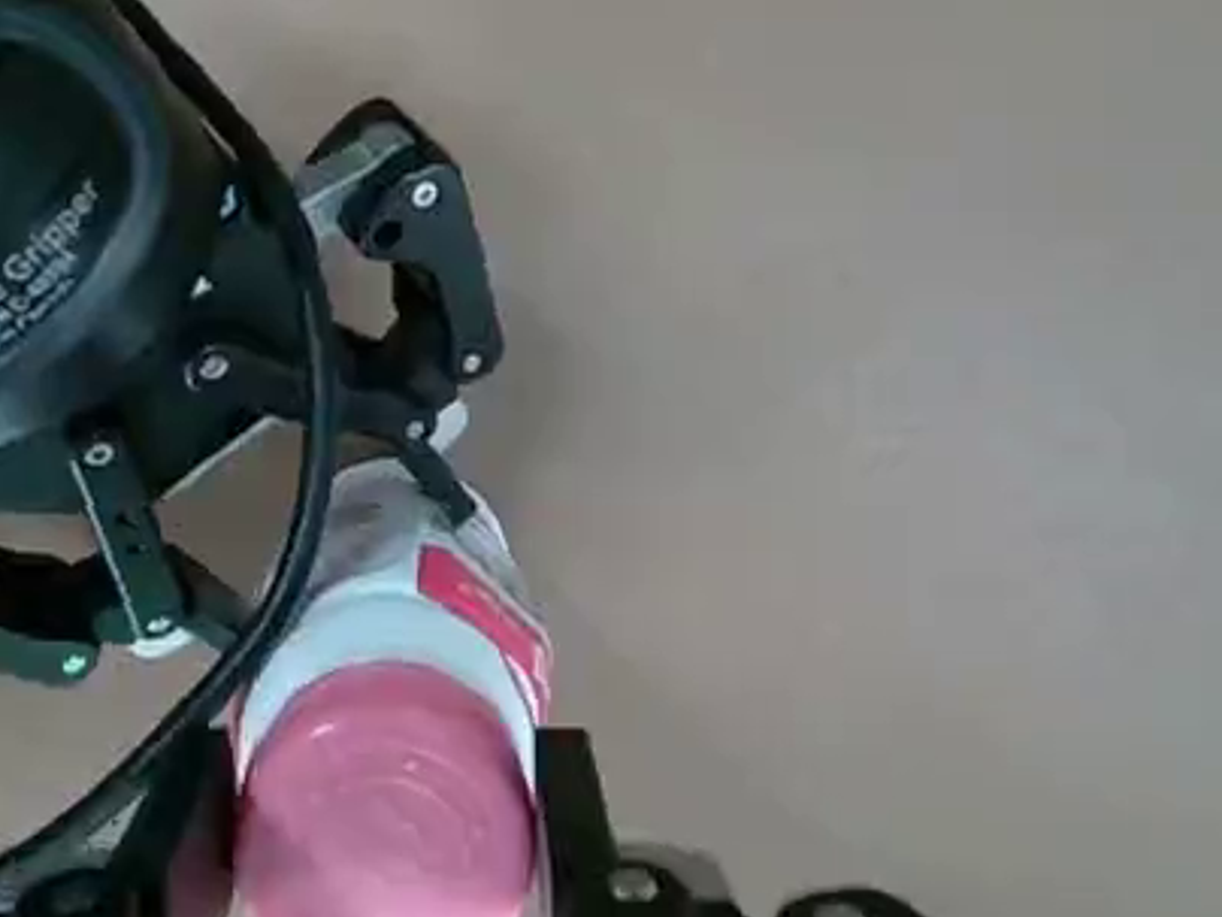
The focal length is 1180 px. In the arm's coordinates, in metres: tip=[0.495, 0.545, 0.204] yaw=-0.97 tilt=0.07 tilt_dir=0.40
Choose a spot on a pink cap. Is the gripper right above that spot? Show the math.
Pink cap: at (382, 821)
Spot straight below the gripper: (390, 775)
Gap right in the picture ~ 0.000 m
Gap up in the picture ~ -0.002 m
Picture right, in the arm's axes = (cos(yaw), sin(yaw)) = (cos(-0.97), sin(-0.97)) = (0.565, -0.825)
Picture up, in the arm's axes = (-sin(yaw), cos(yaw)) = (0.825, 0.565)
Move = gap right * picture right + gap up * picture up = 0.000 * (0.565, -0.825) + (-0.002) * (0.825, 0.565) = (-0.002, -0.001) m
Goal = tip + move = (0.495, 0.545) + (-0.002, -0.001) = (0.493, 0.544) m
Distance to move = sqrt((-0.002)**2 + (-0.001)**2) = 0.002 m
Lined up (within 0.02 m)? 0.002 < 0.02, so yes
